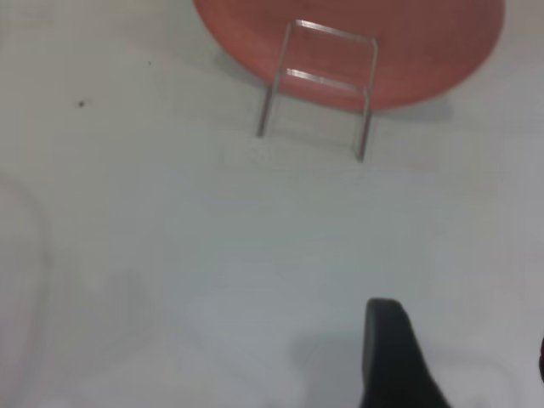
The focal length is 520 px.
Point to a plate rack. column 323, row 78
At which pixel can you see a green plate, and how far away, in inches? Green plate not found.
